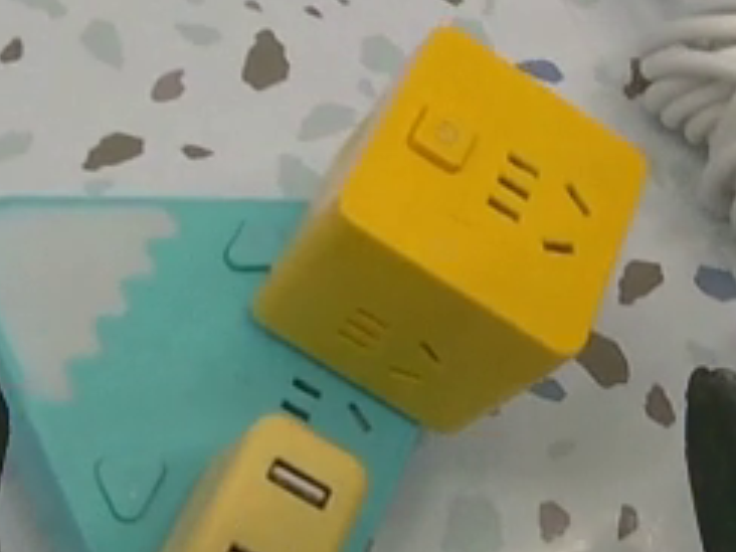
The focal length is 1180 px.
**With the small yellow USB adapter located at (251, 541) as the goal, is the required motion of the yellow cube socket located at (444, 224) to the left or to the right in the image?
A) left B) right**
A

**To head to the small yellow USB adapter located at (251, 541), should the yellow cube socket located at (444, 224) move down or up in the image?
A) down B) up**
A

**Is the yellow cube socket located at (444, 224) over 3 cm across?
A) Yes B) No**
A

